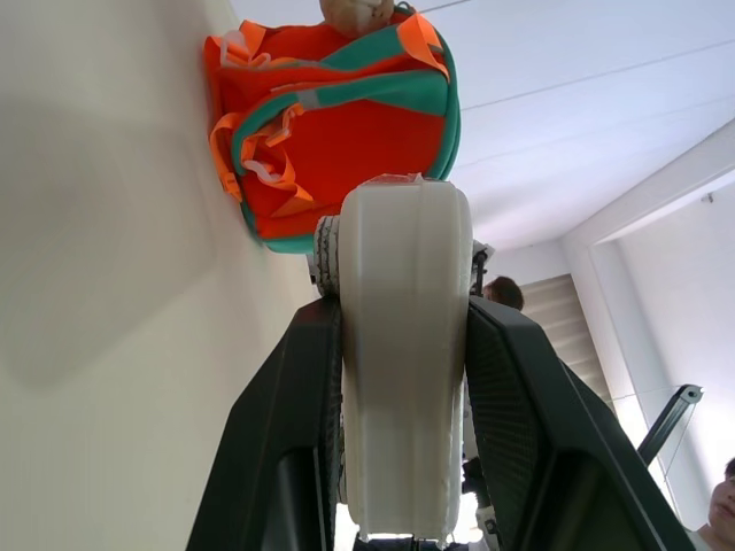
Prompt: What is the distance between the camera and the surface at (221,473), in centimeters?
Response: 6.0

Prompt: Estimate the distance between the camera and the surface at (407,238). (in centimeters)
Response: 8.7

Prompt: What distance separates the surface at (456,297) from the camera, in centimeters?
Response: 8.7

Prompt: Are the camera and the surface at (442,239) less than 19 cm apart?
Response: yes

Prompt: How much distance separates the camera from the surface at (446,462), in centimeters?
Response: 9.9

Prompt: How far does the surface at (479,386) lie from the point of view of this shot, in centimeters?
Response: 8.4

